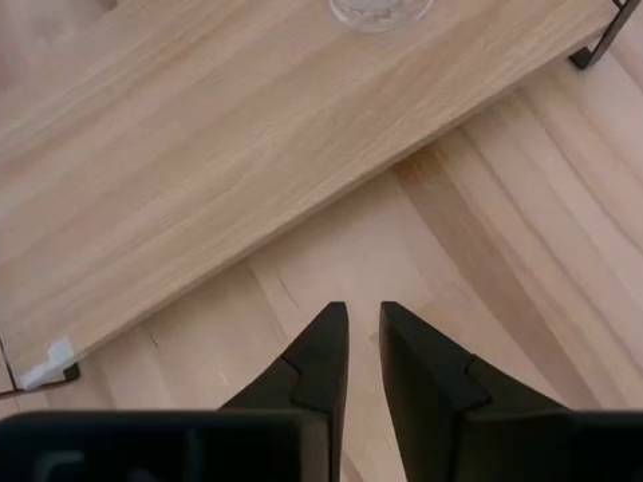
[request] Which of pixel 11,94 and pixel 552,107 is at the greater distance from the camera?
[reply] pixel 11,94
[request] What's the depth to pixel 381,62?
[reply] 0.247 metres
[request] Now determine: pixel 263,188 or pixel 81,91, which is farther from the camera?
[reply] pixel 81,91
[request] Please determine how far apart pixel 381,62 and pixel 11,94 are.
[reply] 0.263 metres
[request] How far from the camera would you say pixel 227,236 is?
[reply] 0.253 metres
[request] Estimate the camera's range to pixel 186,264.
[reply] 0.257 metres
